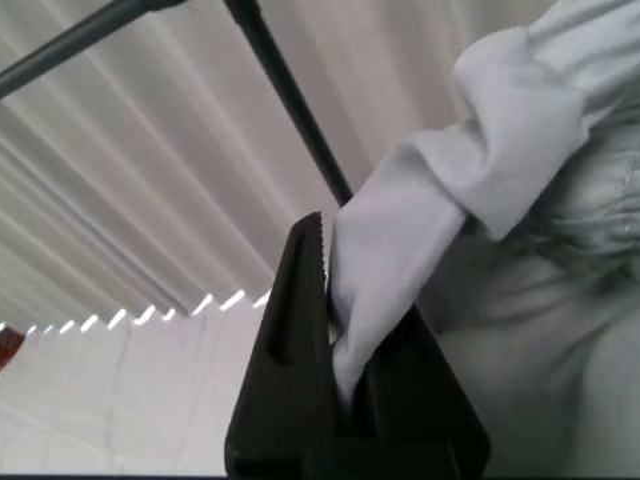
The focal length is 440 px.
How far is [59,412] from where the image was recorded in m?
1.71

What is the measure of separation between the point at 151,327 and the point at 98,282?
297 mm

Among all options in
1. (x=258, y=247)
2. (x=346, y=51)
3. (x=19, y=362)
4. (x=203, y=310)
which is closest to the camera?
(x=346, y=51)

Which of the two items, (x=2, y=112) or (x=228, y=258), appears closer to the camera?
(x=2, y=112)

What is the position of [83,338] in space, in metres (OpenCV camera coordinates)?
(-1.134, 0.470, 1.998)

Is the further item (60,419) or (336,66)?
(60,419)

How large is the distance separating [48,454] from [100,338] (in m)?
0.51

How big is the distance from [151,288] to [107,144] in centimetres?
66.6

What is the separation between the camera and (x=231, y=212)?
1.37 meters

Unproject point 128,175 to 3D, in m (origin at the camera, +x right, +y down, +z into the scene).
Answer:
(-0.585, -0.198, 1.290)

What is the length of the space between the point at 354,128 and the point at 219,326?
0.95m

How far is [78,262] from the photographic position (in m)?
1.63

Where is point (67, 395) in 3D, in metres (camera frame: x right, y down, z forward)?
(-1.075, 0.662, 1.766)

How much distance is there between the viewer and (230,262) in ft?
5.07

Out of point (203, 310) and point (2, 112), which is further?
point (203, 310)

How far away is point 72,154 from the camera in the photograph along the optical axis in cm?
123.9

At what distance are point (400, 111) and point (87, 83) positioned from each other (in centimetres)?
79.7

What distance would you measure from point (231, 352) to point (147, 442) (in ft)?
1.33

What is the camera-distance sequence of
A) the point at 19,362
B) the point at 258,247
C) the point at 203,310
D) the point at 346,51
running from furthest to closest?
the point at 19,362
the point at 203,310
the point at 258,247
the point at 346,51

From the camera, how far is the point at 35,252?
5.318 feet

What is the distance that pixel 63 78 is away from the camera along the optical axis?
1.06 m

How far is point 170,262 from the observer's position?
1.58 m

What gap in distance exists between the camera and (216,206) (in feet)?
4.45
